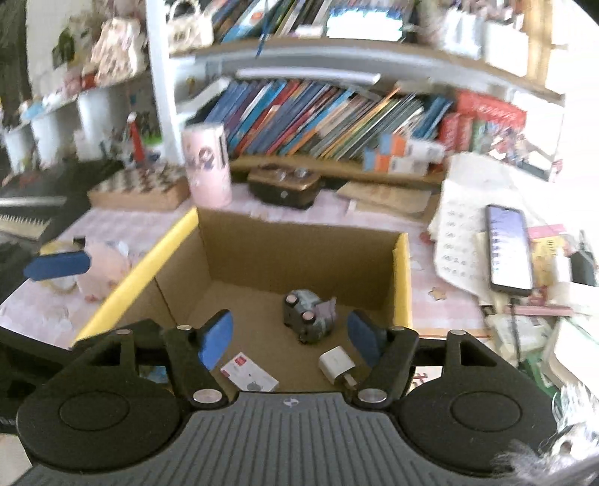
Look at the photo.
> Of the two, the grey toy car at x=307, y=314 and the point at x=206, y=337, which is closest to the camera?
the point at x=206, y=337
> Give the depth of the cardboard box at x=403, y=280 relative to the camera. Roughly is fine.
about 220 mm
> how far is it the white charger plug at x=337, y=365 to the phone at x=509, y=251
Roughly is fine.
about 313 mm
